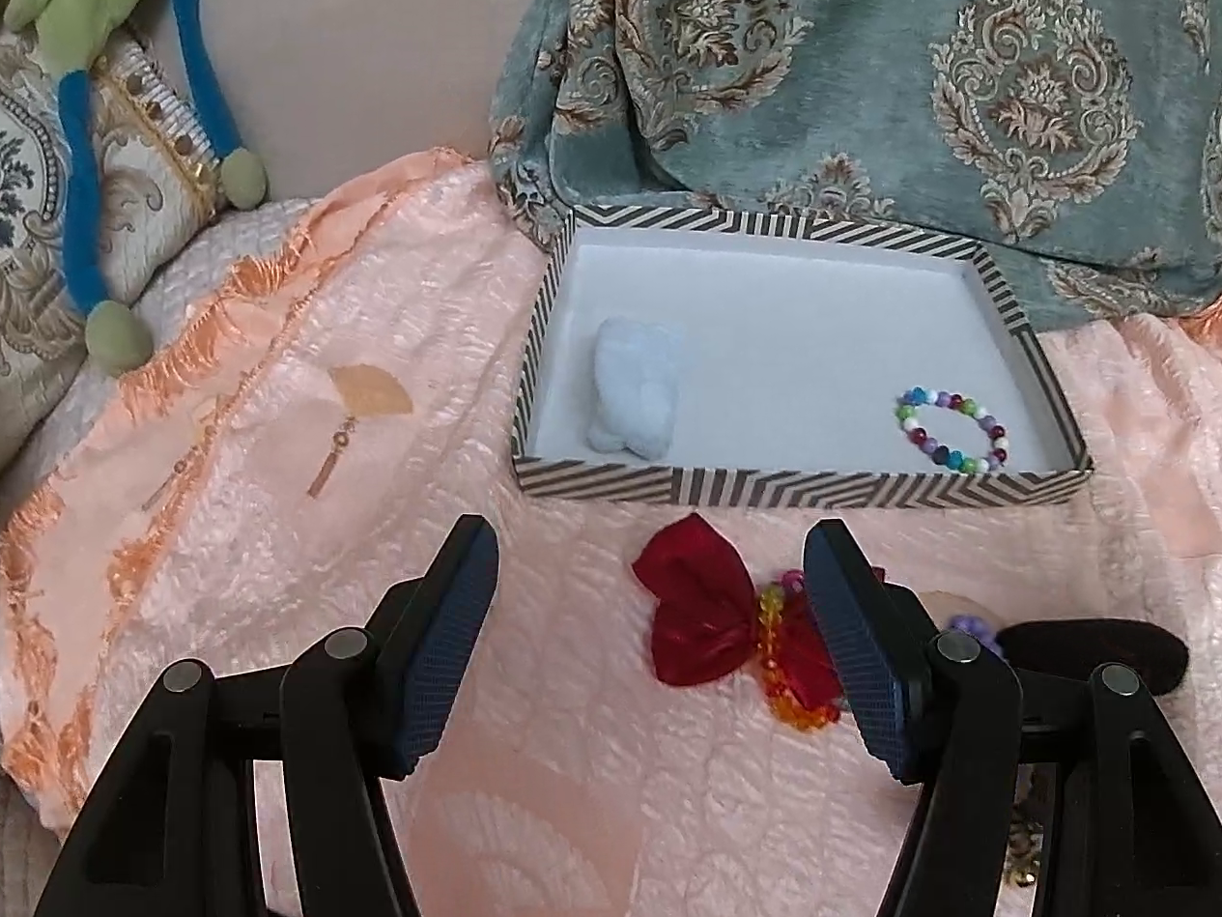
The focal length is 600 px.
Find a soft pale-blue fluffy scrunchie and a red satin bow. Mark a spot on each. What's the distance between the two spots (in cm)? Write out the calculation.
Soft pale-blue fluffy scrunchie: at (634, 387), depth ≈ 30.6 cm
Red satin bow: at (701, 615), depth ≈ 24.1 cm
Offset across the image ≈ 10.1 cm
Depth offset = 30.6 - 24.1 = 6.5 cm
Total distance = √(offset across the image² + depth offset²) = √(10.1² + 6.5²) = 12.0 cm
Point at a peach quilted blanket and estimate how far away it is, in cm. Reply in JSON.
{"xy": [287, 491], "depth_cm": 29.3}
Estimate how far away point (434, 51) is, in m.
0.495
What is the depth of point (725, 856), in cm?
17.9
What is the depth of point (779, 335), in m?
0.388
